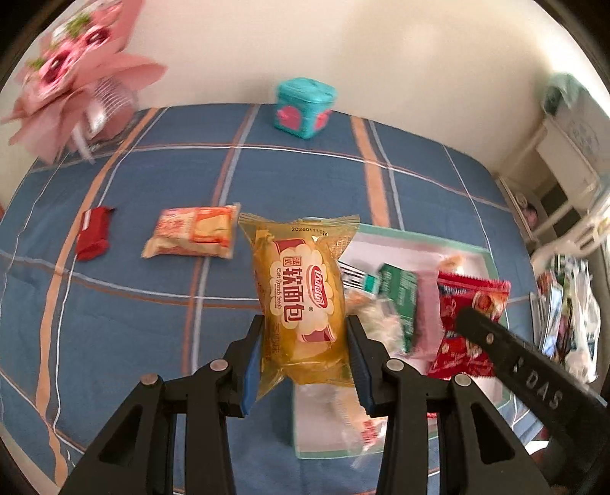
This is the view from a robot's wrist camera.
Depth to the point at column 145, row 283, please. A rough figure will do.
8 inches
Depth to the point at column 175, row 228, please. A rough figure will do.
8 inches
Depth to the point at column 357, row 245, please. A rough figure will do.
10 inches
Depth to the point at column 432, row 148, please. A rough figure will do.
16 inches
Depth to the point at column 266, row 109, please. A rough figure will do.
15 inches
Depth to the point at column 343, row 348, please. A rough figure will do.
4 inches
